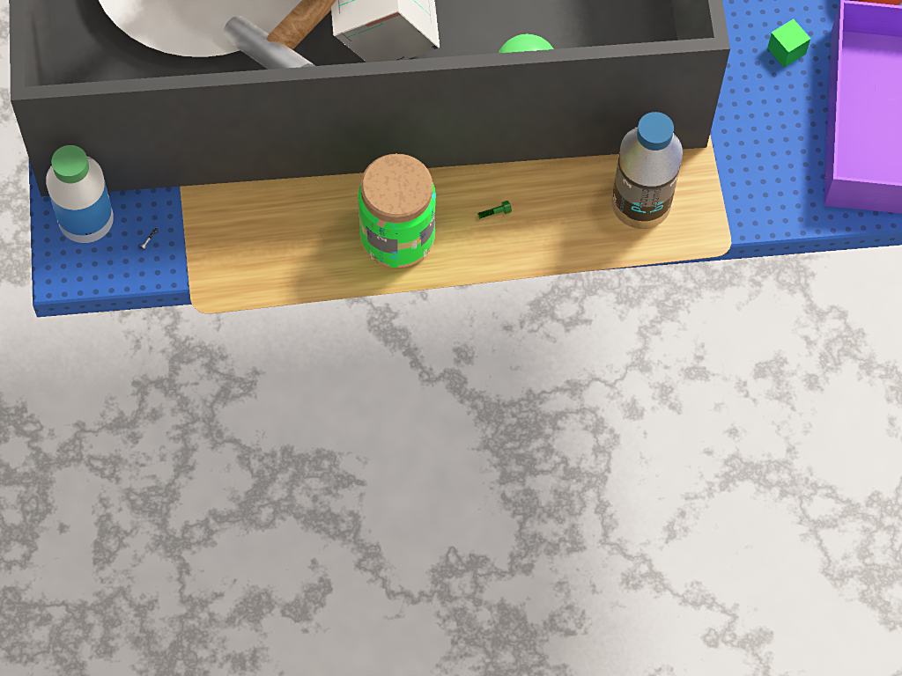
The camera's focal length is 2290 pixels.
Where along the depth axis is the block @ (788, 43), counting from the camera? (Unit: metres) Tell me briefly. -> Around 2.09 m.
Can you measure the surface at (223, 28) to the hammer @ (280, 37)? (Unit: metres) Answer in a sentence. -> That's roughly 0.09 m.
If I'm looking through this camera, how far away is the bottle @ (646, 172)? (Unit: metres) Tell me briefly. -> Estimated at 1.95 m.
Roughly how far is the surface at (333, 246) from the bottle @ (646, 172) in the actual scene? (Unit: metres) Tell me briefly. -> Around 0.29 m.
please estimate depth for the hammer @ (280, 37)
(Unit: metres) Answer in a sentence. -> I'd estimate 2.03 m.
